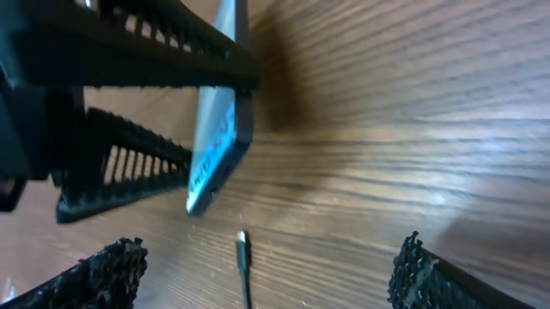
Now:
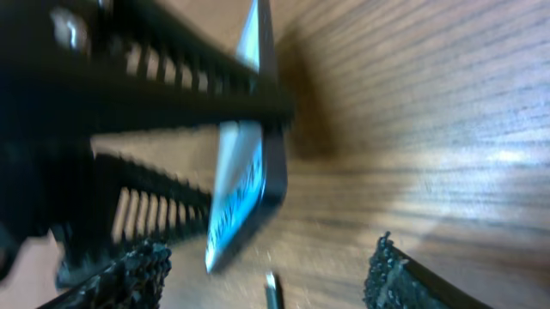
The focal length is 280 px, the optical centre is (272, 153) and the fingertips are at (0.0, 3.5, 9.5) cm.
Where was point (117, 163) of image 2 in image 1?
[109, 119]
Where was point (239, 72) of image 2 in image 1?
[217, 44]
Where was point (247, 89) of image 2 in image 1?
[223, 59]
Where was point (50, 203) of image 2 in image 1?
[49, 149]
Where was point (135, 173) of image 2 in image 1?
[124, 129]
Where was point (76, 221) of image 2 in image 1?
[71, 167]
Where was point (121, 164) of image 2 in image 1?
[112, 119]
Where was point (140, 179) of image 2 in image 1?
[129, 135]
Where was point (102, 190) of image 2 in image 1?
[95, 143]
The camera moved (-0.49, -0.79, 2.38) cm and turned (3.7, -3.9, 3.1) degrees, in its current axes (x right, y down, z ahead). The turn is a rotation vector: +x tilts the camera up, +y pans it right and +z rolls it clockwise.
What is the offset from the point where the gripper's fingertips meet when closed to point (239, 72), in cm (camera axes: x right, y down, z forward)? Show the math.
In image 1: (217, 44)
Lens distortion: small
Without the rotation = (217, 44) rotated by (-3.7, 3.9, -3.1) degrees = (232, 68)
Shift in x = 232 - 239 = -7 px, too small to triangulate
Depth ≈ 8.3 cm
Right of the camera = (x - centre x) · depth / focal length = (239 - 272) · 8.3 / 280 = -1.0 cm
Down from the camera = (y - centre y) · depth / focal length = (72 - 153) · 8.3 / 280 = -2.4 cm
From the fingertips = (right, down, depth) - fingertips = (-1.0, -2.4, 8.3) - (0.0, 3.5, 9.5) = (-1.0, -5.9, -1.2) cm
Between the fingers? no
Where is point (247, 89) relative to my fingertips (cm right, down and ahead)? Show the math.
In image 1: (223, 59)
Lens distortion: small
Without the rotation = (223, 59) rotated by (-3.7, 3.9, -3.1) degrees = (239, 82)
Shift in x = 239 - 247 = -8 px, too small to triangulate
Depth ≈ 8.3 cm
Right of the camera = (x - centre x) · depth / focal length = (247 - 272) · 8.3 / 280 = -0.7 cm
Down from the camera = (y - centre y) · depth / focal length = (89 - 153) · 8.3 / 280 = -1.9 cm
From the fingertips = (right, down, depth) - fingertips = (-0.7, -1.9, 8.3) - (0.0, 3.5, 9.5) = (-0.7, -5.4, -1.2) cm
Between the fingers? no
